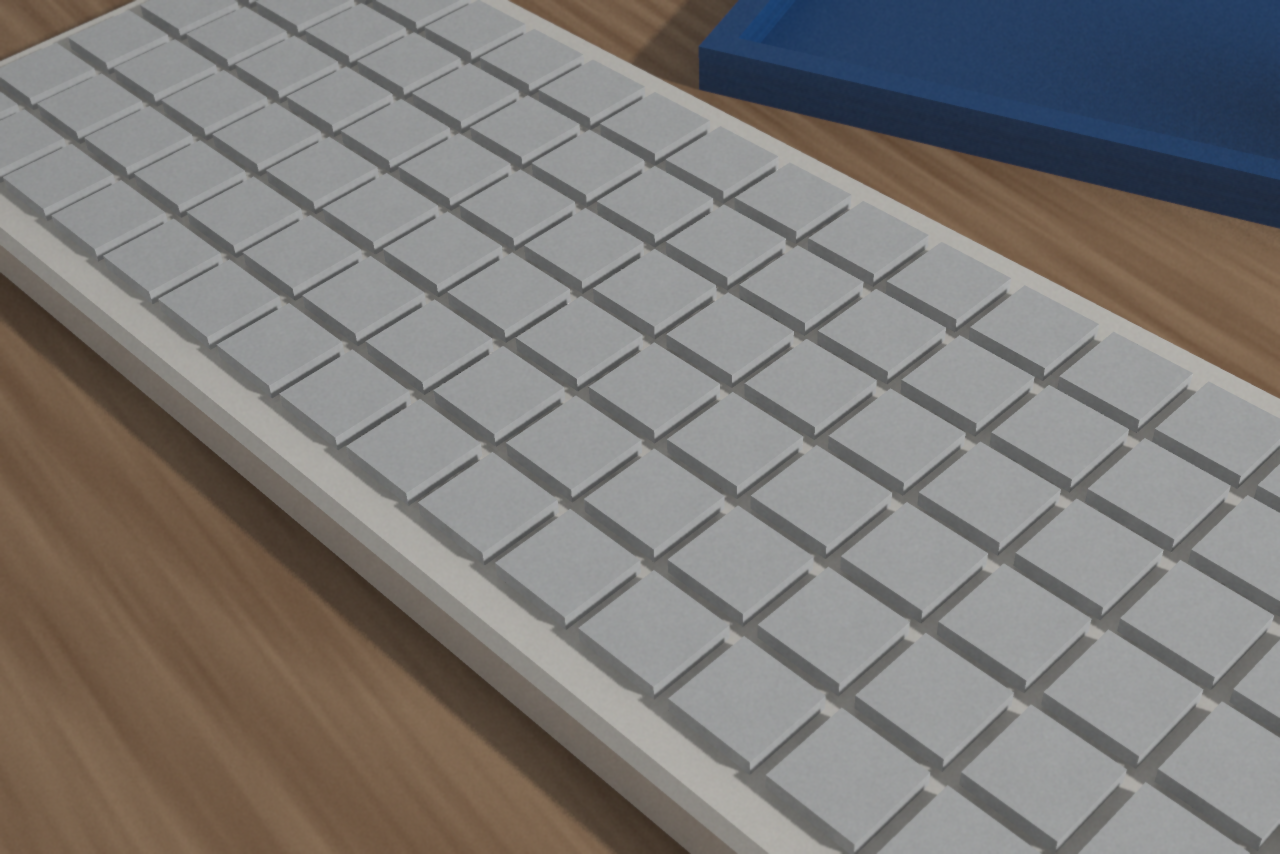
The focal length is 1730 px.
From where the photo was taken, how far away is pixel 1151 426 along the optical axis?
29.1cm

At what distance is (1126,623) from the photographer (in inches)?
10.11

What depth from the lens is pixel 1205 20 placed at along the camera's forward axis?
1.323 feet

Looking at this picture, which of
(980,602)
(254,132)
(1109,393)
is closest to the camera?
(980,602)

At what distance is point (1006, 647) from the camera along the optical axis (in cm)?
25.4

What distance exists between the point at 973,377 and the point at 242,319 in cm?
13.2

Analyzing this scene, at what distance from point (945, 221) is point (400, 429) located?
129mm

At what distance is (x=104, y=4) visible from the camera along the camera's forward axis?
1.423 feet

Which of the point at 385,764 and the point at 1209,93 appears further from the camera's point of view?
the point at 1209,93

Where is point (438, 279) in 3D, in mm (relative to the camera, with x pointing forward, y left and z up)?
(322, 37, 27)

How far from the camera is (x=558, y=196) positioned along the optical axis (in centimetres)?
33.9

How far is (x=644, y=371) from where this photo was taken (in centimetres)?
30.1

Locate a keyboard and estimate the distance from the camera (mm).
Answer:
[675,427], 294 mm

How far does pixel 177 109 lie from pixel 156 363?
7.8cm

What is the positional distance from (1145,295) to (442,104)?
14.9 cm

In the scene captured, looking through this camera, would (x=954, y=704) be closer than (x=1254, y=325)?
Yes

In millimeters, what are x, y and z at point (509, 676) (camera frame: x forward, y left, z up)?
(264, 20, -38)

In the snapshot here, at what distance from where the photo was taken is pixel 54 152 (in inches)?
14.04
